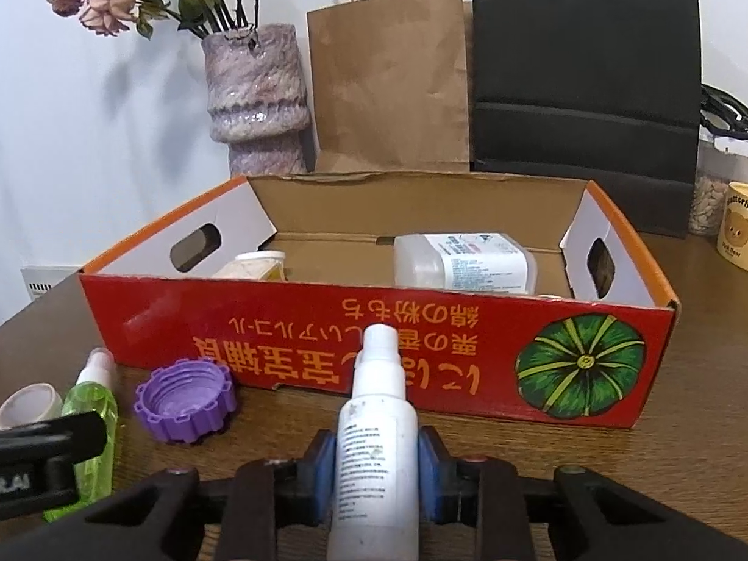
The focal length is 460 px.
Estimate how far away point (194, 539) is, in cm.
7.8
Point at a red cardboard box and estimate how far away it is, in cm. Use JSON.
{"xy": [576, 355], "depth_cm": 18.2}
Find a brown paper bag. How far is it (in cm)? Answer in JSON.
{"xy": [386, 58], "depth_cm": 46.8}
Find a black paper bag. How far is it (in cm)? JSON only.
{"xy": [586, 38], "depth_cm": 35.6}
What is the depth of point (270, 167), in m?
0.541
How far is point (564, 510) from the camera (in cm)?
7.8
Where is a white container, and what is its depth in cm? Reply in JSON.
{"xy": [376, 465], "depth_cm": 12.3}
